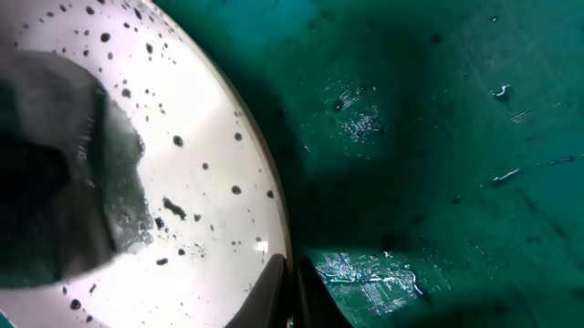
Out of the spot at pixel (339, 87) and the sponge at (46, 182), the one further from the camera is the sponge at (46, 182).
From the lens, the spot at pixel (565, 86) is about 2.8 inches away.
In this photo, of the spot at pixel (568, 96) and the plate at (200, 138), the more distant one is the plate at (200, 138).
